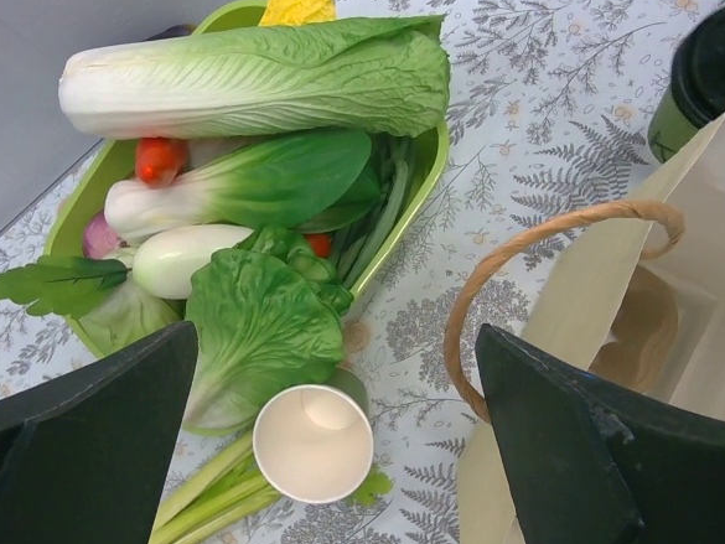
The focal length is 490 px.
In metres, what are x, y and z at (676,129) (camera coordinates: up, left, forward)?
(0.092, -0.202, 0.321)

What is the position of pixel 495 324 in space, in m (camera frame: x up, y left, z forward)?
(-0.047, -0.120, 0.445)

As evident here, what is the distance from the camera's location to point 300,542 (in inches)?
17.63

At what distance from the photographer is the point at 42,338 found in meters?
0.528

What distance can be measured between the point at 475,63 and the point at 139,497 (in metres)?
0.482

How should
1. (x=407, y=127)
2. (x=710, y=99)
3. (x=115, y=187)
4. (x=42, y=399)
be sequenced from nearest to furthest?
(x=42, y=399), (x=710, y=99), (x=407, y=127), (x=115, y=187)

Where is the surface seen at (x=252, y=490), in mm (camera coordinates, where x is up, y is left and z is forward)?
(-201, 102, 439)

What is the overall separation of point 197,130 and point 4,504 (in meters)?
0.346

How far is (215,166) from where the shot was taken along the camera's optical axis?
1.285 ft

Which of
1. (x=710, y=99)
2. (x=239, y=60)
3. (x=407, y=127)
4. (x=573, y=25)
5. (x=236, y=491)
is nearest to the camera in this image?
(x=710, y=99)

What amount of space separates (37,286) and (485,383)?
32.5 cm

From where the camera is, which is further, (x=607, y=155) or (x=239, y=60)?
(x=607, y=155)

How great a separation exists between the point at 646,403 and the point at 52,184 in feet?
2.116

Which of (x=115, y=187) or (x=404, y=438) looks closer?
(x=115, y=187)

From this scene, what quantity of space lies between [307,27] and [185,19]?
235 mm

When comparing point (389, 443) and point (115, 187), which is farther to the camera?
point (389, 443)

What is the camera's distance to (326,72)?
345mm

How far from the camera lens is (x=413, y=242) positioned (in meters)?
0.469

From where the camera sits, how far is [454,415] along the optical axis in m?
0.440

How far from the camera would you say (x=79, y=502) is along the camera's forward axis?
82 mm

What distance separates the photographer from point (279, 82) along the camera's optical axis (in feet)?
1.131

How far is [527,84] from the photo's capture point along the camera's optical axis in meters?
0.471

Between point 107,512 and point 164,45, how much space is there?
13.98 inches
